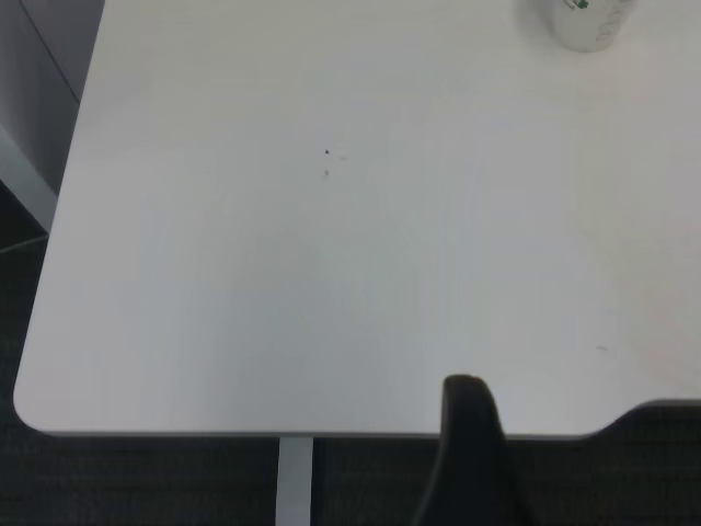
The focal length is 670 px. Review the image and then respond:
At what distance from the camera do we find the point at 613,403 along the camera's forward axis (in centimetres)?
47.5

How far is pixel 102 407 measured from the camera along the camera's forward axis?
1.587 ft

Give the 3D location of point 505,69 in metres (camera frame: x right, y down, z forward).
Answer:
(0.132, -0.181, 0.606)

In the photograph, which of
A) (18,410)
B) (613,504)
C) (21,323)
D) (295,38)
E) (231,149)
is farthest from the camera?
(21,323)

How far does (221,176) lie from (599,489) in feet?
3.208

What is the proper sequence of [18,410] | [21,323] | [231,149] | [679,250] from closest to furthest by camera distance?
[18,410] < [679,250] < [231,149] < [21,323]

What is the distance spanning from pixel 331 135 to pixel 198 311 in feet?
0.626

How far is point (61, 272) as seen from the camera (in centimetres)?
53.2

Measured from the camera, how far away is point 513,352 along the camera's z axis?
492 mm

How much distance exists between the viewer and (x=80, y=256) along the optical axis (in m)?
0.537

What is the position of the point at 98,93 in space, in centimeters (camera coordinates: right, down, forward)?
(-23.3, -16.0, 60.8)

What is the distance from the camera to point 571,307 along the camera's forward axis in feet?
1.661

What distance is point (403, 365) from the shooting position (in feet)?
1.609

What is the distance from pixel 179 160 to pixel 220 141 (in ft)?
0.127

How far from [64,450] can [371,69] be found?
1022 millimetres

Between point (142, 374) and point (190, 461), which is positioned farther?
point (190, 461)

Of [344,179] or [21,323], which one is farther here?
[21,323]

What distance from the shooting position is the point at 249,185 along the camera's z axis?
1.840 ft

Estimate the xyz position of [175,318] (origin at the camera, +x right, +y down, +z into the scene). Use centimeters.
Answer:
(-13.8, 3.6, 51.1)

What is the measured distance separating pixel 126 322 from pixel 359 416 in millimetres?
191

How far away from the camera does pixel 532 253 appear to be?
526 millimetres

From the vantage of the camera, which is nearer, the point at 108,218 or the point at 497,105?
the point at 108,218

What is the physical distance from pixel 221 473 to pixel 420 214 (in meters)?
0.877
